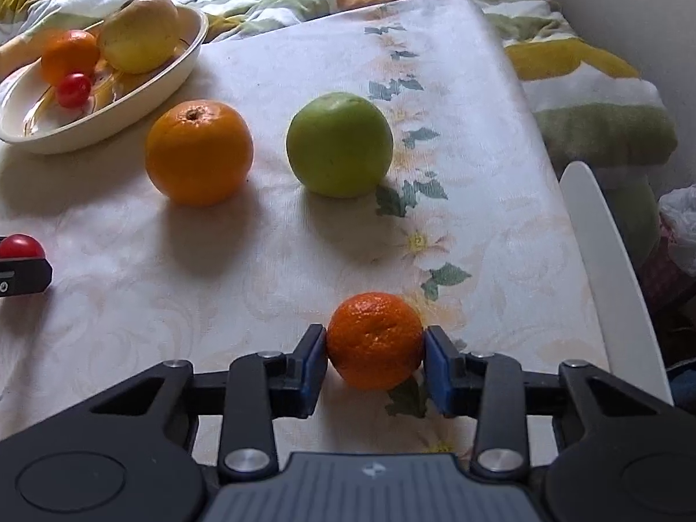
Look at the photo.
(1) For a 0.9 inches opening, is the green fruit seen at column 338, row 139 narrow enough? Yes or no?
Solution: No.
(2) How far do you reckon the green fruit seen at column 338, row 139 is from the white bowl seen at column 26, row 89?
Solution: 12.4 inches.
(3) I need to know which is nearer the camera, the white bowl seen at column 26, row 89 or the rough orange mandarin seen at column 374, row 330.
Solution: The rough orange mandarin.
